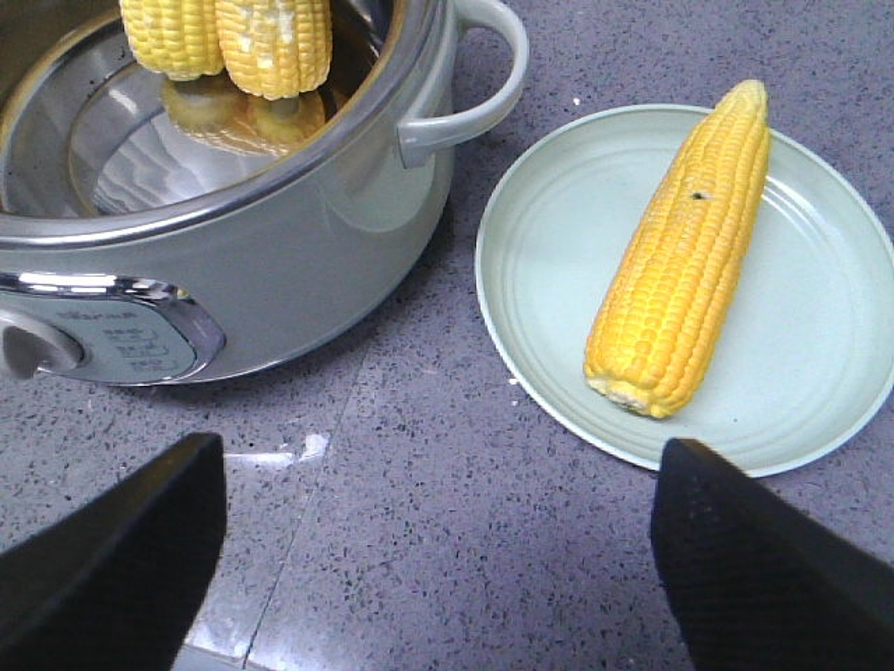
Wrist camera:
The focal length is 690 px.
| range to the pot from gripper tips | 14cm |
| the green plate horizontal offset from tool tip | 16cm to the right |
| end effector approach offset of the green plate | 18cm |
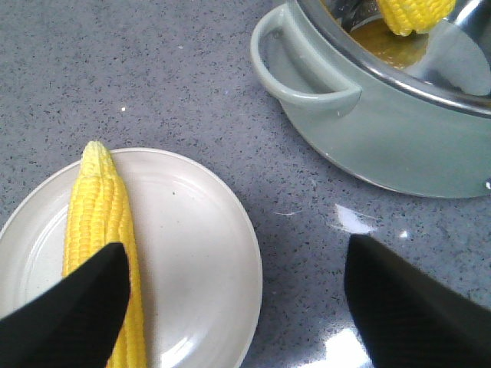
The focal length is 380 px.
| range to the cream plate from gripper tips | 17cm |
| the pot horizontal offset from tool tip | 9cm to the right |
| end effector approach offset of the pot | 10cm |
